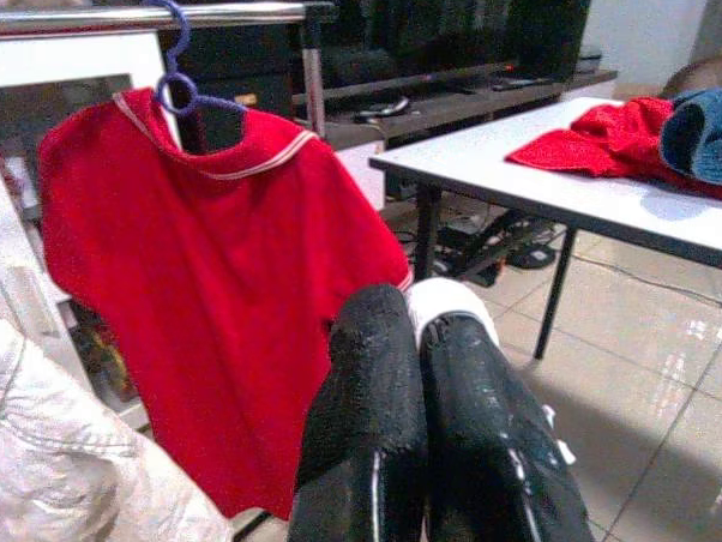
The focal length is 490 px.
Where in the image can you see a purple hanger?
(172, 60)

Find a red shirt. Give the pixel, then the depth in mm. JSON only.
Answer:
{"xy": [212, 276], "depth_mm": 534}

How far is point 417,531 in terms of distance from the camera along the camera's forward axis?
6.1cm

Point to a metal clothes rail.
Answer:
[154, 16]

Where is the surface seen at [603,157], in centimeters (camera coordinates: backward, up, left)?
(-61.8, 14.5, -31.2)

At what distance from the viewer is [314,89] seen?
0.61m

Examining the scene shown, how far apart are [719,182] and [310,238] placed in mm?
435

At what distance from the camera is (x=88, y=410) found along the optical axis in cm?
39.0

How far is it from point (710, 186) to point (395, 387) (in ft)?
2.00

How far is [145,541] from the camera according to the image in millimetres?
454

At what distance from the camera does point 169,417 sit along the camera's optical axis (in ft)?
2.11

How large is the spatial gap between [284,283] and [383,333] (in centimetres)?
46.1

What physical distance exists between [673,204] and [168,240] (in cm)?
54.1

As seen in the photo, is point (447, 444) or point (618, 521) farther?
point (618, 521)

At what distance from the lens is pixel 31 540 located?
1.311 feet

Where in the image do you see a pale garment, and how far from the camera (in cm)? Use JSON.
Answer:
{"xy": [68, 465], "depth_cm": 37.5}

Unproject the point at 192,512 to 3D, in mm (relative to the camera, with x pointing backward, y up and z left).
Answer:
(-505, -249, 173)

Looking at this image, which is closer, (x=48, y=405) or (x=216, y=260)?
(x=48, y=405)

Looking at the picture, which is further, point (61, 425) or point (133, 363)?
point (133, 363)

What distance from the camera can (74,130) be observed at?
49.7cm

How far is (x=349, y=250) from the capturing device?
0.50 metres
